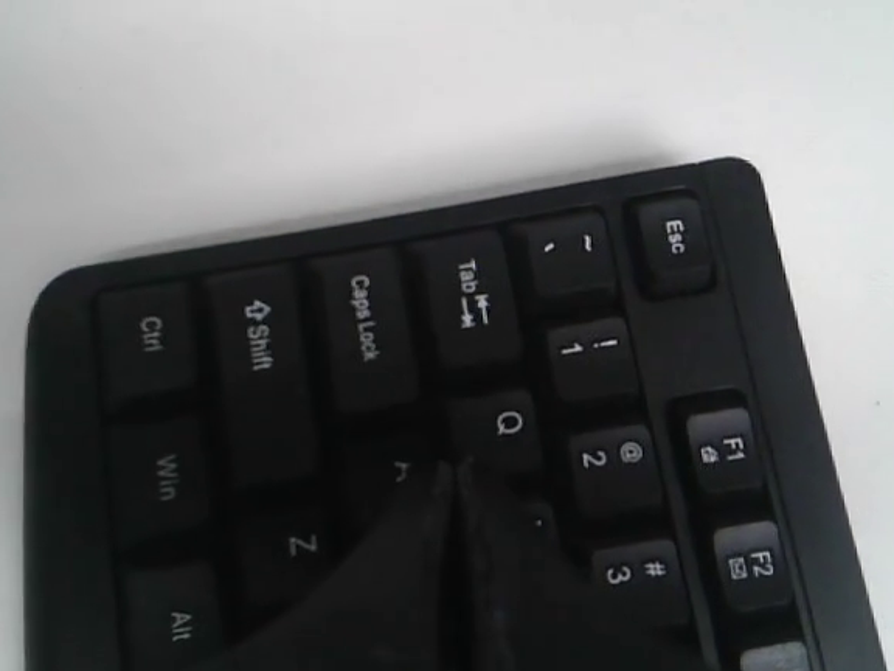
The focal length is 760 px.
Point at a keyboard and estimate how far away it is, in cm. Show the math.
Position in the image: (592, 337)
Edge pixels: (27, 451), (829, 451)
Size in the image = 829 - 27 = 802 px
Real size ~ 14.3 cm
Distance from the camera = focal length * real size / size in the image = 760 * 14.3 / 802 = 13.6 cm
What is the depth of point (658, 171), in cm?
14.8
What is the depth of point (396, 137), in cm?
16.8
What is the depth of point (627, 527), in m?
0.131
